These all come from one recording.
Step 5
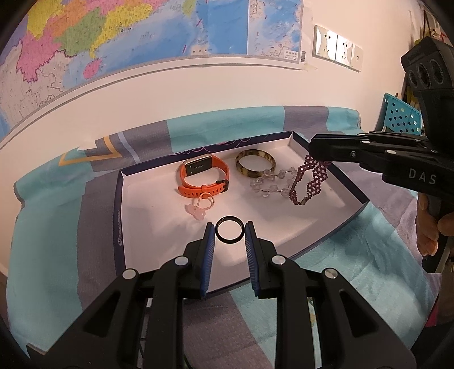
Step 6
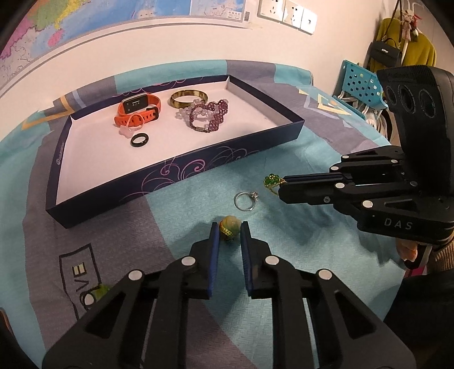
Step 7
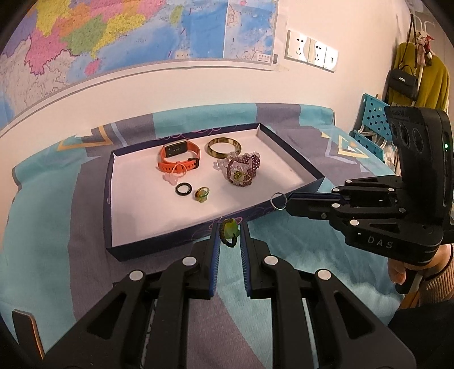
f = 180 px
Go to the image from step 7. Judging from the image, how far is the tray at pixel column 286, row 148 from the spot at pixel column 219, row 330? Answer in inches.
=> About 11.6 inches.
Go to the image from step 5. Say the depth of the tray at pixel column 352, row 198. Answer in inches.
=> 8.1 inches or so.
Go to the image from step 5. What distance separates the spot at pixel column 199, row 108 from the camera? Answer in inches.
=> Estimated at 12.0 inches.
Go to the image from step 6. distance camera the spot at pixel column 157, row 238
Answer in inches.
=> 4.7 inches.
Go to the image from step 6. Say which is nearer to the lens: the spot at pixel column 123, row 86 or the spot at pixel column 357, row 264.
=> Closer: the spot at pixel column 357, row 264
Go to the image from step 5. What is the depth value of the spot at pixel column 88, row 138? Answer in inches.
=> Close to 9.5 inches.
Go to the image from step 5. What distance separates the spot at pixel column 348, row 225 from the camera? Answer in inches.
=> That's 7.4 inches.
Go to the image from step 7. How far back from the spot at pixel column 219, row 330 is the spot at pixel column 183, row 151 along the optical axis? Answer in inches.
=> About 7.1 inches.
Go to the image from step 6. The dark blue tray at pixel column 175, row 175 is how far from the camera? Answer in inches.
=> That's 5.8 inches.
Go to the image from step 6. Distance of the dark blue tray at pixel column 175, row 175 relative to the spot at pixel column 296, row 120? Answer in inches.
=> Somewhere around 6.8 inches.
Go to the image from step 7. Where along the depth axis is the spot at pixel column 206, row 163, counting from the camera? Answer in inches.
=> About 11.2 inches.
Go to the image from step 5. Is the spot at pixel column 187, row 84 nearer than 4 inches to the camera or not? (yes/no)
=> No.
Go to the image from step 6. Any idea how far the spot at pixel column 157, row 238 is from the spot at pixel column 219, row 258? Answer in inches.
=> I'd say 1.9 inches.
